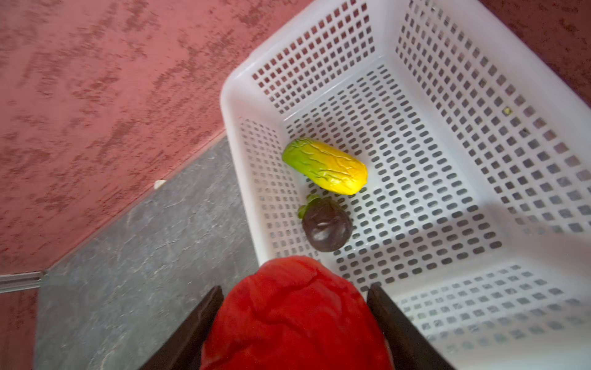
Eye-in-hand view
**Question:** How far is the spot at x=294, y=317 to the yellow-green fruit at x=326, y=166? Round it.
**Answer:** 0.20 metres

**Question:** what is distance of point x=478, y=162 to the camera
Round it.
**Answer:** 0.22 metres

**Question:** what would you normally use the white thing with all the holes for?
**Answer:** it's normally used for storing or carrying things.

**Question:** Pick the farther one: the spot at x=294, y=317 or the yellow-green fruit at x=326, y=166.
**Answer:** the yellow-green fruit

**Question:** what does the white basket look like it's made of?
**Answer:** it looks like it's made of plastic.

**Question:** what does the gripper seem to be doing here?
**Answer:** it seems to be moving a red object into or out of the white basket.

